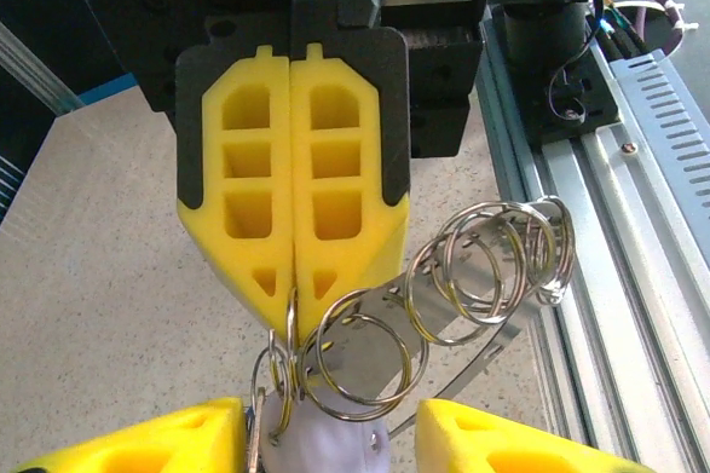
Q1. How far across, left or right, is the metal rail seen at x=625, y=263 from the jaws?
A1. Approximately 0.200 m right.

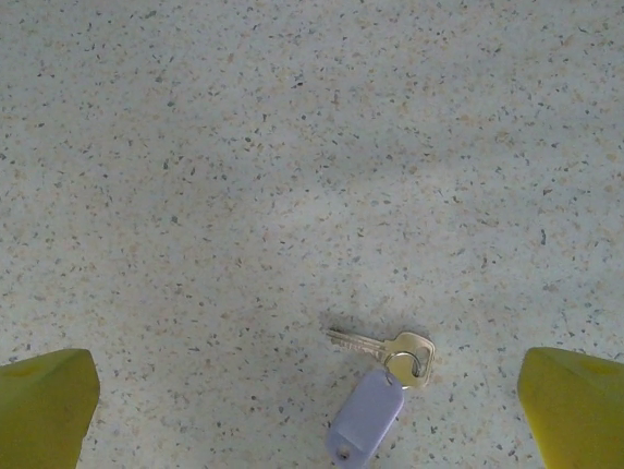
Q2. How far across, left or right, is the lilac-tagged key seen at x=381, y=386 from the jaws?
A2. Approximately 0.038 m right.

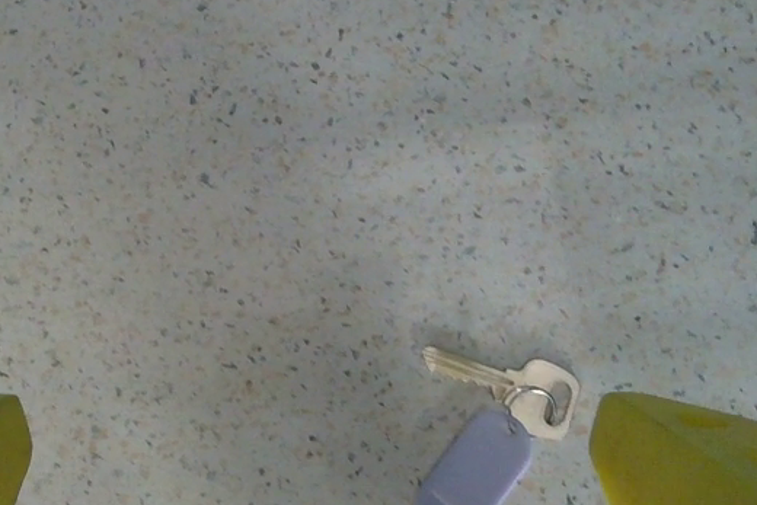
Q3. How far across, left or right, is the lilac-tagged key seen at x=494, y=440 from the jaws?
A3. Approximately 0.064 m right.

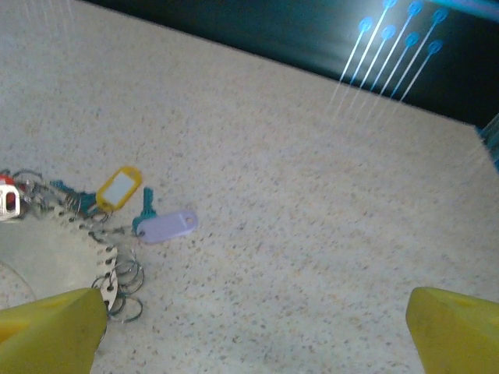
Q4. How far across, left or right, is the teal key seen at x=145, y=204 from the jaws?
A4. Approximately 0.091 m left.

